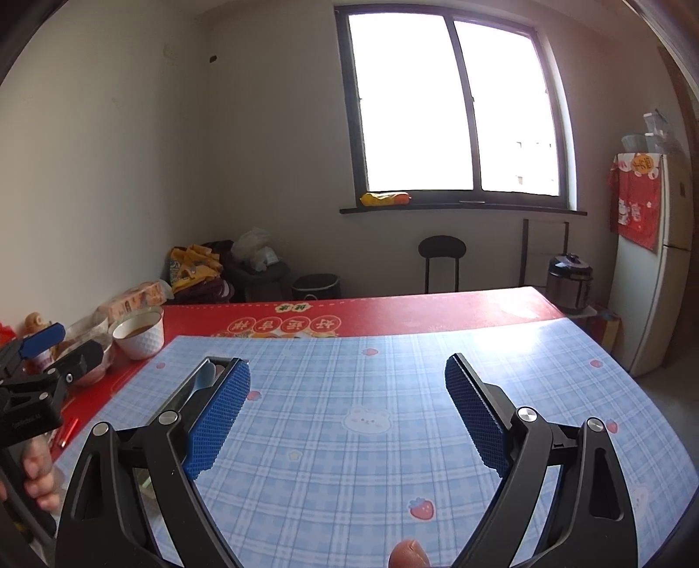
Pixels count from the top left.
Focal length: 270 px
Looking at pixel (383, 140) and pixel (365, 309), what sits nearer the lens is pixel (365, 309).
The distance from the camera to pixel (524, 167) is 1.27m.
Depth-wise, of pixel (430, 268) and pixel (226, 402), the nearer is pixel (226, 402).
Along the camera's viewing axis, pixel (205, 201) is 1.34m out.
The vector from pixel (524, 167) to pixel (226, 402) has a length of 1.83m.
